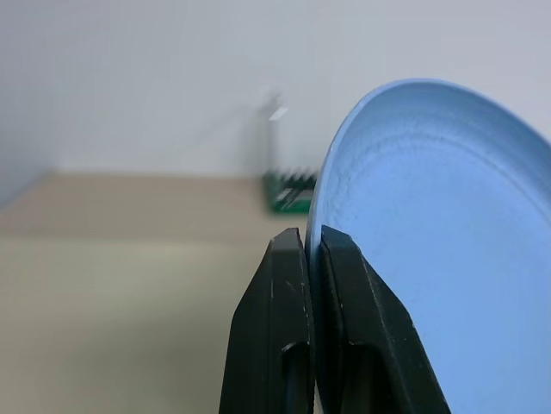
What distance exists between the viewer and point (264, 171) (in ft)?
1.920

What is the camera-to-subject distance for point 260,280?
0.240ft

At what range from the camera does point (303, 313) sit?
0.207 feet

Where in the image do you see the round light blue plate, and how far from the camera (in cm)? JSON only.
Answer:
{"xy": [439, 260], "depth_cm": 13.9}

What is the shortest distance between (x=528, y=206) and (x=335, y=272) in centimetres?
16.3

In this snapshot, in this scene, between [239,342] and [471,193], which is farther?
[471,193]

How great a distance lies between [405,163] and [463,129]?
0.046m

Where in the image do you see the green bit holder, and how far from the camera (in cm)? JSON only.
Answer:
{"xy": [291, 191], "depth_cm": 51.9}

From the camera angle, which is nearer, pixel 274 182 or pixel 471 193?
pixel 471 193

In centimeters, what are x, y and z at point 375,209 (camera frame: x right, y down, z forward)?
(4.0, 0.0, 13.4)

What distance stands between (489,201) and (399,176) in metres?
0.060

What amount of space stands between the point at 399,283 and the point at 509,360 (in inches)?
2.21

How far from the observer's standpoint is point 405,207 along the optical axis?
0.143 meters

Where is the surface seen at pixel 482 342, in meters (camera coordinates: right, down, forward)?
(0.080, 0.052, 0.129)

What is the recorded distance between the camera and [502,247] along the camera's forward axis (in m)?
0.163

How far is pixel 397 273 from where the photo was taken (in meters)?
0.126

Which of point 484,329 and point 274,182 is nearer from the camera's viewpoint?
point 484,329

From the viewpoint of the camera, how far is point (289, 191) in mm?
519

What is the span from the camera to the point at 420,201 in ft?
0.488
